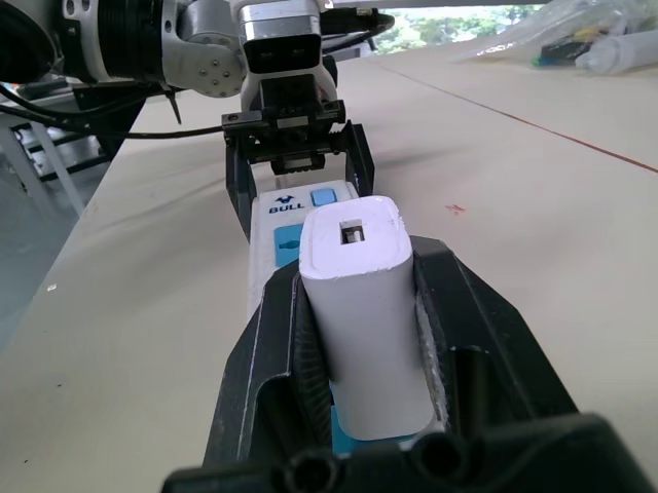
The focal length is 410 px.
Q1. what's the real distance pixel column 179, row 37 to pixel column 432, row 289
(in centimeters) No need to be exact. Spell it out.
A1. Twenty-nine centimetres

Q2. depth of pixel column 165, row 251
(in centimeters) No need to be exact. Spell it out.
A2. Twenty-seven centimetres

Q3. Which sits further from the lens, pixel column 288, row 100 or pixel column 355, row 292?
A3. Pixel column 288, row 100

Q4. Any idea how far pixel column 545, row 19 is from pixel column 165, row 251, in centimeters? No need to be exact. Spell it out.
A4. Fifty-four centimetres

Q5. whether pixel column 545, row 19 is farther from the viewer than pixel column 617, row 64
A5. Yes

